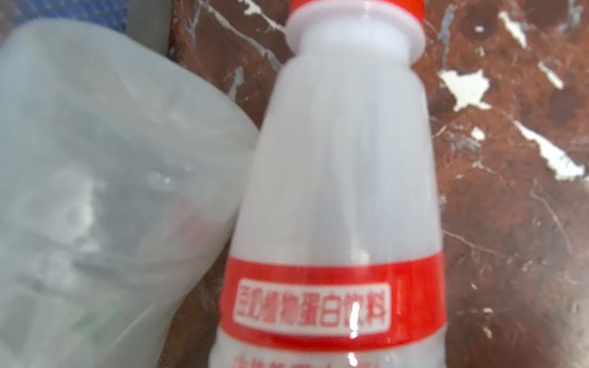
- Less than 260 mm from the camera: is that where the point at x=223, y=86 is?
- yes
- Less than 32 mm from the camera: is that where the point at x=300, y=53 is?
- no
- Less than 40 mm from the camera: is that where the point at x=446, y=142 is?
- no
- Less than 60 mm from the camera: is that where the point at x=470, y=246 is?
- no
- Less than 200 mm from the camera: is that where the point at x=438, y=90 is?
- yes
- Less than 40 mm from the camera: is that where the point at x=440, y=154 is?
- no
